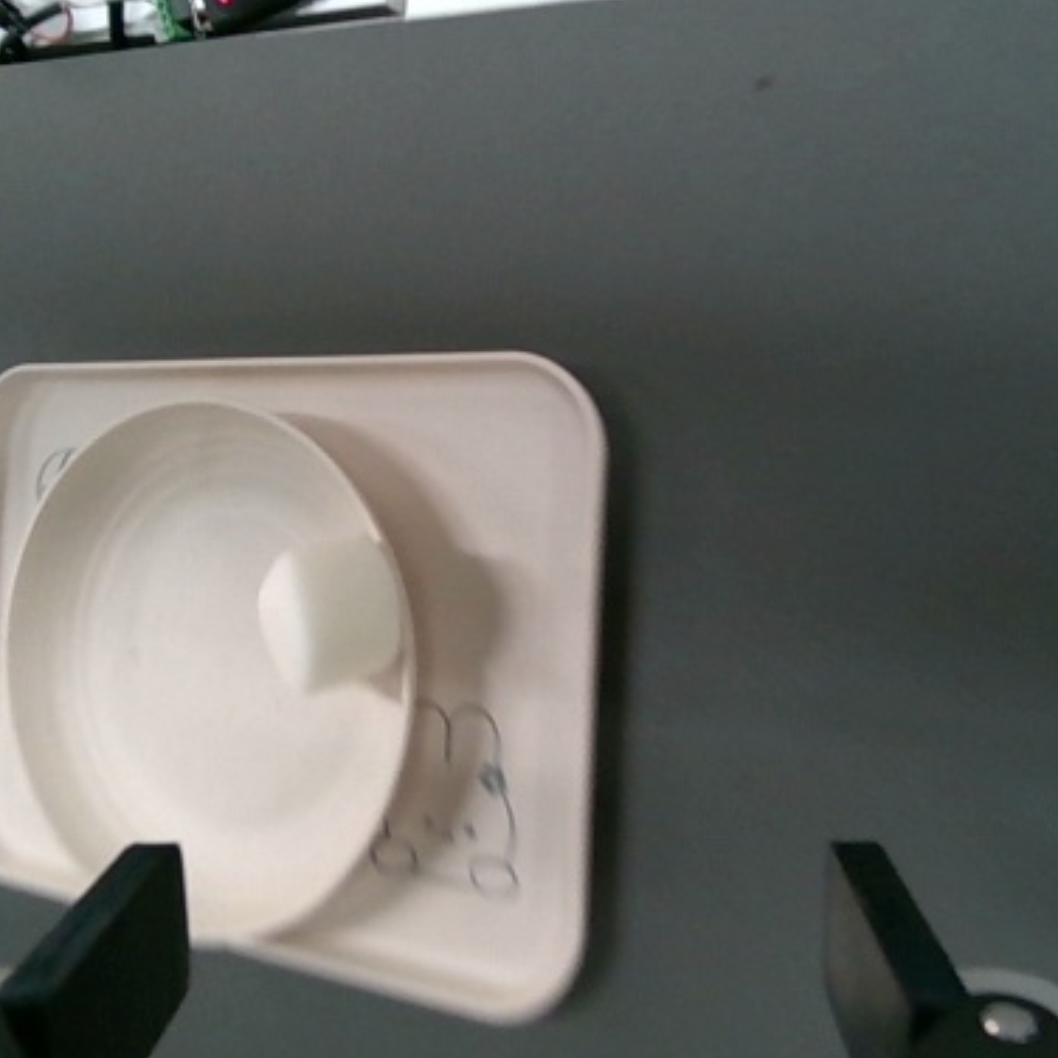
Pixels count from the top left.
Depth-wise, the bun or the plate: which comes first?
bun
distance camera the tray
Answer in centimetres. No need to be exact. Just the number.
37
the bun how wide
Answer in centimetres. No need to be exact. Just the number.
5
